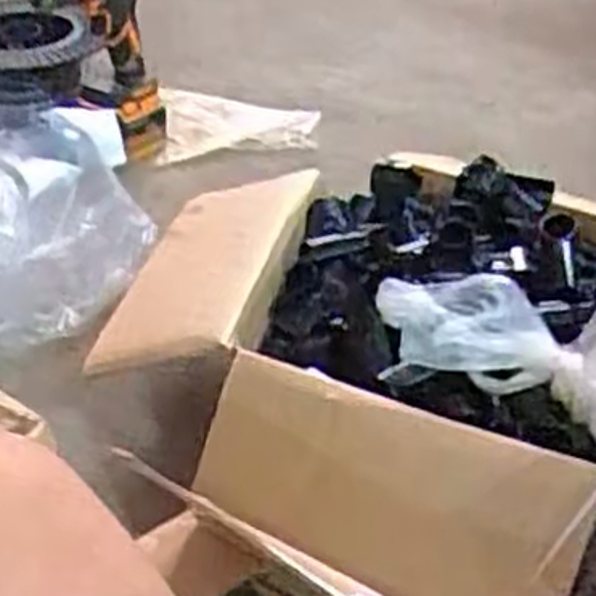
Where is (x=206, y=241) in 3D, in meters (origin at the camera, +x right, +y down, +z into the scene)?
(-0.085, -0.052, 1.014)

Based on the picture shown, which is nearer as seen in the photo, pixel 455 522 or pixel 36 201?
pixel 455 522

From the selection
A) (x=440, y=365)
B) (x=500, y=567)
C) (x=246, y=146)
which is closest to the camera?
(x=500, y=567)

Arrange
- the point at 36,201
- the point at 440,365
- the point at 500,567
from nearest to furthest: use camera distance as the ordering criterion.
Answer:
1. the point at 500,567
2. the point at 440,365
3. the point at 36,201

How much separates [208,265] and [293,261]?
0.077m

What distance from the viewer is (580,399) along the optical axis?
29.34 inches

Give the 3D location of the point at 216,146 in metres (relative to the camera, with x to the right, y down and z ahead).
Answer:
(-0.106, -0.193, 1.420)

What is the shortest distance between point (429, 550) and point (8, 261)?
47.1 cm

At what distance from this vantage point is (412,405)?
77.1 cm

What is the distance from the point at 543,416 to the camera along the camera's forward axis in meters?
0.782

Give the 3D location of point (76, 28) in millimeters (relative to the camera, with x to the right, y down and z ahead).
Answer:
(-278, -337, 1377)

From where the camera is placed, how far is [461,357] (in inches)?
30.46

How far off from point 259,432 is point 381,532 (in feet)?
0.383

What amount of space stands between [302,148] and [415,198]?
398mm

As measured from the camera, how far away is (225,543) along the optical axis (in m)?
0.644

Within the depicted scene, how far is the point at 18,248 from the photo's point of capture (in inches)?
38.73

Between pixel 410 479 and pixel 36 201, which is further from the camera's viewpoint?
pixel 36 201

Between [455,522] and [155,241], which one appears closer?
[455,522]

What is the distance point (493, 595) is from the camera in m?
0.707

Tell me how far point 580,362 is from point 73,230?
48.1cm

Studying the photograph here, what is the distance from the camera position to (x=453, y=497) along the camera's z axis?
0.742 meters

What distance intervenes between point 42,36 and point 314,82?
0.384m

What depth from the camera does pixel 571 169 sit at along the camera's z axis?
5.019 ft
